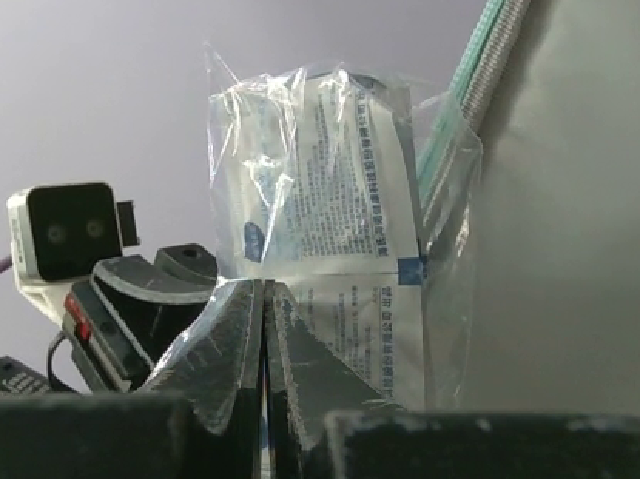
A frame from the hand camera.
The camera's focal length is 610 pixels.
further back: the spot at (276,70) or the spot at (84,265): the spot at (276,70)
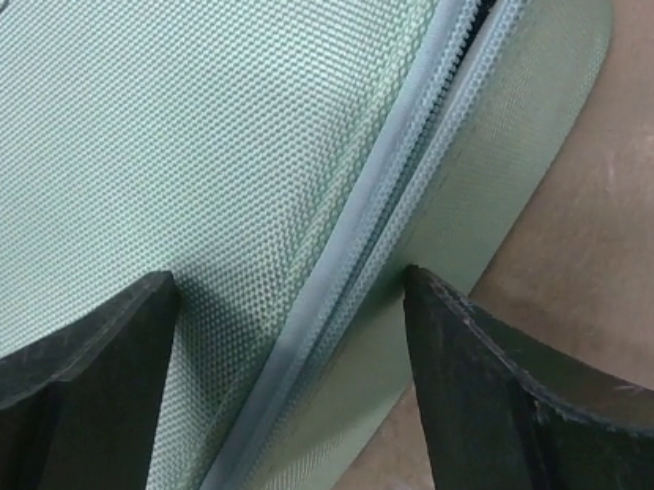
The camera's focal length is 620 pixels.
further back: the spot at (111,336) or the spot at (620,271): the spot at (620,271)
